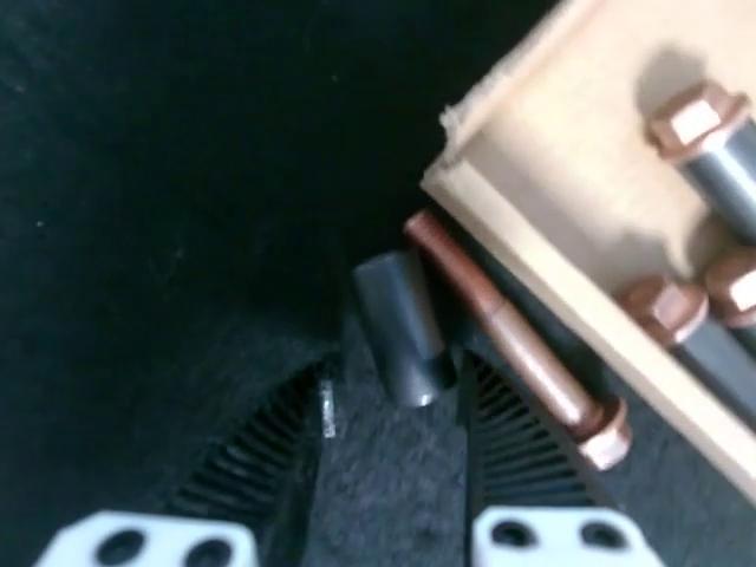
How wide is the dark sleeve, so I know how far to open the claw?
~1.6 centimetres.

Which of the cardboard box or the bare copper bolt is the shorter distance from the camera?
The cardboard box.

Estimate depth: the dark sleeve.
~12.1 centimetres.

